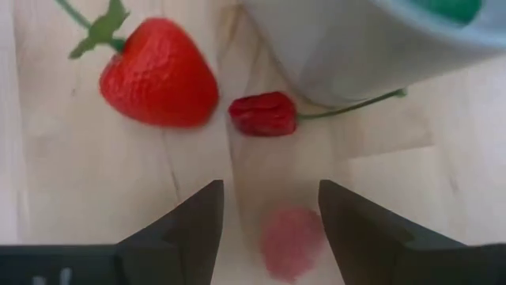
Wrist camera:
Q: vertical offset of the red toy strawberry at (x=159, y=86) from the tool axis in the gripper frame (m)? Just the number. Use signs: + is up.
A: +0.043
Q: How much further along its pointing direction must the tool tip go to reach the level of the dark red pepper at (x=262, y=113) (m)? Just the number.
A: 0.007
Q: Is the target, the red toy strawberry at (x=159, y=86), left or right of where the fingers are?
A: left
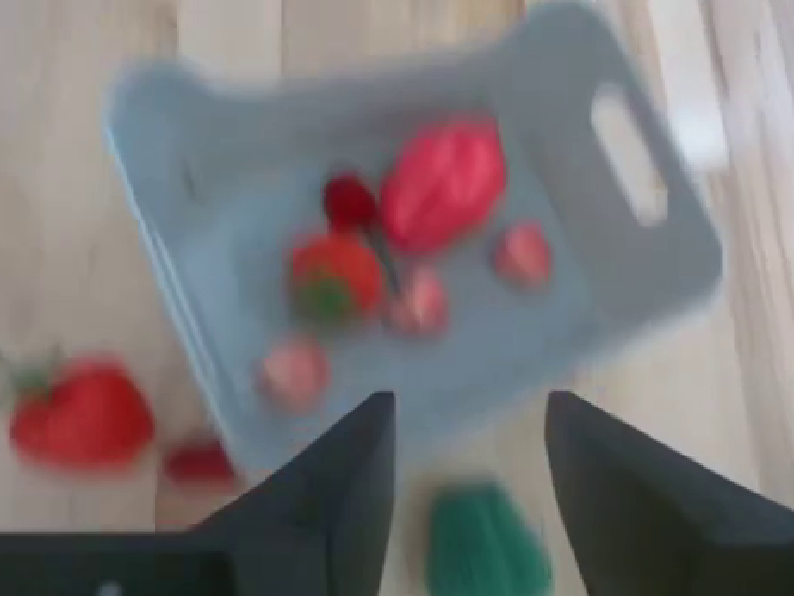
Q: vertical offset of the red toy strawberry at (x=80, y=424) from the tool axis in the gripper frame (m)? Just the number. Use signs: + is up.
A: -0.040
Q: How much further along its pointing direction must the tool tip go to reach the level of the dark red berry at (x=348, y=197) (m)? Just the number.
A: 0.134
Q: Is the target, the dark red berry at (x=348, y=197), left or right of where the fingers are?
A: left
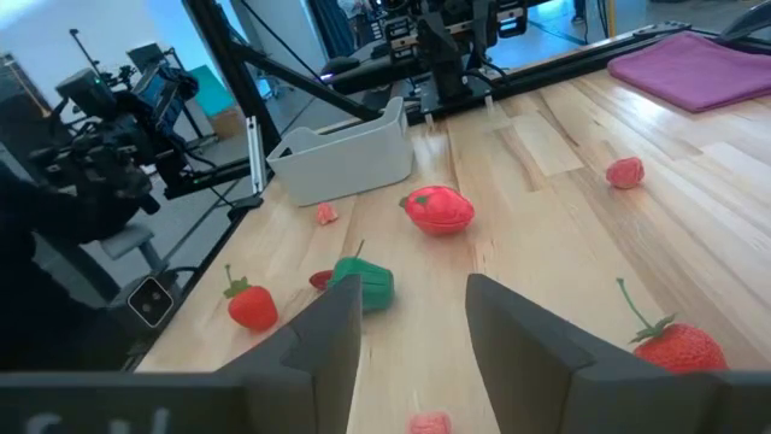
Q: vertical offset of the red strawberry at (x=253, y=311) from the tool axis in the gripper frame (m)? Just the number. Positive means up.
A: -0.146
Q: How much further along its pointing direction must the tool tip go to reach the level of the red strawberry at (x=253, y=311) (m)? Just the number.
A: 0.205
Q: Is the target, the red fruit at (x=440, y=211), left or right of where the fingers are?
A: right
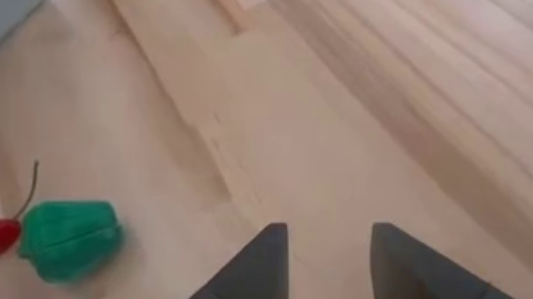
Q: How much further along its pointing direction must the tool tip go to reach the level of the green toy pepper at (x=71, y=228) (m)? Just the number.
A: 0.150
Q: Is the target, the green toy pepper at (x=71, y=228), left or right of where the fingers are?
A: left
